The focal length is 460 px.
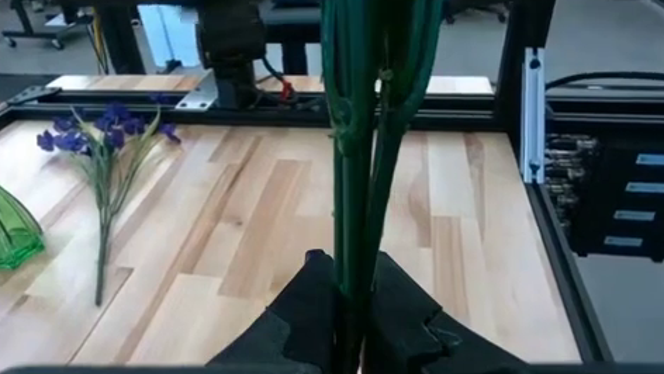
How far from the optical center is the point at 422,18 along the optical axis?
0.075 meters

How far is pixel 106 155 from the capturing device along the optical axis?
1.788 feet

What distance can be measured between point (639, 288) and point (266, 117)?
1377 mm

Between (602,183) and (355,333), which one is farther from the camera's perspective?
(602,183)

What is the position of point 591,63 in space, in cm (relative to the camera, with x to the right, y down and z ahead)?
(156.9, -74.7, 287.6)

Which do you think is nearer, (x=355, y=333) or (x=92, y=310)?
(x=355, y=333)

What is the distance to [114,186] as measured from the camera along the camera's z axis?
51.3 centimetres

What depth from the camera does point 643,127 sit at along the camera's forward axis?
54.9 centimetres

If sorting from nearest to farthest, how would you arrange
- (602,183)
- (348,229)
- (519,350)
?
(348,229) → (519,350) → (602,183)

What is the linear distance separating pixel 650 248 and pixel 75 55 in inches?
154.59

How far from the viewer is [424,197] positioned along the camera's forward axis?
18.76 inches

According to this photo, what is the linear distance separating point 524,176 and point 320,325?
47.7 cm

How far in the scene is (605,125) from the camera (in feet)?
1.821

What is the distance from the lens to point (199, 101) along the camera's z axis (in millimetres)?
642

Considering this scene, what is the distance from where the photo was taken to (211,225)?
451mm

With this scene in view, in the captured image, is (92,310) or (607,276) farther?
(607,276)

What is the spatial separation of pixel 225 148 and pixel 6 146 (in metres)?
0.322

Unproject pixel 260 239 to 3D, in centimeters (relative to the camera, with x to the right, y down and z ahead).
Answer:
(-6.9, 5.1, 43.2)

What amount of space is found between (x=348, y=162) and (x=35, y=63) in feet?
13.492

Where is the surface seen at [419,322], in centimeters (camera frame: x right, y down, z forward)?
(1.3, 2.1, 7.1)

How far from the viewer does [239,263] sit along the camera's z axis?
0.406 m

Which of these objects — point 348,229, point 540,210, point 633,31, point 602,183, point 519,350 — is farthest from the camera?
point 633,31
